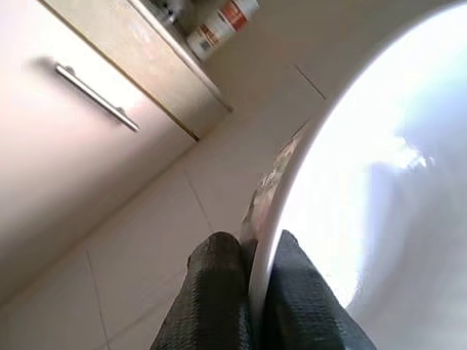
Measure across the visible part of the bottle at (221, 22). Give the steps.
True span: about 5.0 cm
Edges: (213, 12), (232, 34)
Apparent span = sqrt((232 - 213)^2 + (34 - 12)^2) = 29 px
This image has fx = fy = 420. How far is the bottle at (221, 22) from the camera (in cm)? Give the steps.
Distance = focal length * true span / apparent span = 420 * 5.0 / 29 = 72.4 cm
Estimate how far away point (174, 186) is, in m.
0.767
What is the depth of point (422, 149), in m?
0.132
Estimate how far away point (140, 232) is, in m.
0.775
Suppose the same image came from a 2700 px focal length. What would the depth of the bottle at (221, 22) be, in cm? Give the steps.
Distance = focal length * true span / apparent span = 2700 * 5.0 / 29 = 465.5 cm
